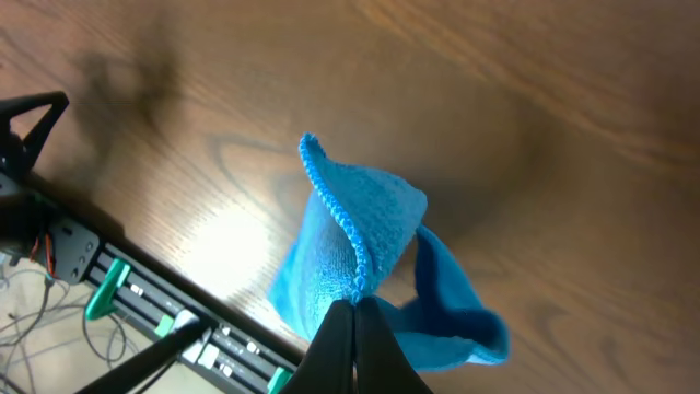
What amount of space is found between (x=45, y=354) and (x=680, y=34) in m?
0.836

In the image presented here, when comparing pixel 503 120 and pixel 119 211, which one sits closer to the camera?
pixel 503 120

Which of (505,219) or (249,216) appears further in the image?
(249,216)

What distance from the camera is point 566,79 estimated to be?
0.391 meters

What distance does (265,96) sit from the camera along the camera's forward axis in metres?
0.428

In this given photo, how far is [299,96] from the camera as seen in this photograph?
0.424 meters

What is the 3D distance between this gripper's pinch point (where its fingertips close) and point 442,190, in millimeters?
329

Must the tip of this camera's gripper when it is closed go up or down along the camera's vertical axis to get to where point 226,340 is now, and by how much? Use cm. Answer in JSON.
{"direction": "down", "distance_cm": 13.6}

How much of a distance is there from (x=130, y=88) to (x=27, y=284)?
263 mm

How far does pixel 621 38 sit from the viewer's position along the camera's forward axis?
0.386 metres

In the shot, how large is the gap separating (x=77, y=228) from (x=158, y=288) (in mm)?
121

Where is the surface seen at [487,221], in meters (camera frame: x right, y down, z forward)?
(0.157, 0.029, 0.397)

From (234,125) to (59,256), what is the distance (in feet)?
0.832

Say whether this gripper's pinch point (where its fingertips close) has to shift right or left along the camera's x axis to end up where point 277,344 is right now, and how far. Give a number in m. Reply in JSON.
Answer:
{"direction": "left", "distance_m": 0.082}

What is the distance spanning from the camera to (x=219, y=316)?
1.376ft

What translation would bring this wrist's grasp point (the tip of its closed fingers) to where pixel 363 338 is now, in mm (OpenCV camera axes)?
(4, -6, -25)

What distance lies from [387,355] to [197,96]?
447mm

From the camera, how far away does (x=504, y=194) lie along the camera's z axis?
0.396 metres

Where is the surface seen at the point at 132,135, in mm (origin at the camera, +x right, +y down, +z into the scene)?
(-271, -76, 446)

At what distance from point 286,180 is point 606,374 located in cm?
41.4

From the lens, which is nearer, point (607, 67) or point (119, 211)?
point (607, 67)

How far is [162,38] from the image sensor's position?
44.4cm

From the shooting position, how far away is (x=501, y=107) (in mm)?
398

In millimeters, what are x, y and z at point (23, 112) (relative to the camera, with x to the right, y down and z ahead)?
(-286, -74, 311)

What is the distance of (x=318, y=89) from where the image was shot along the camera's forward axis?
1.383 feet
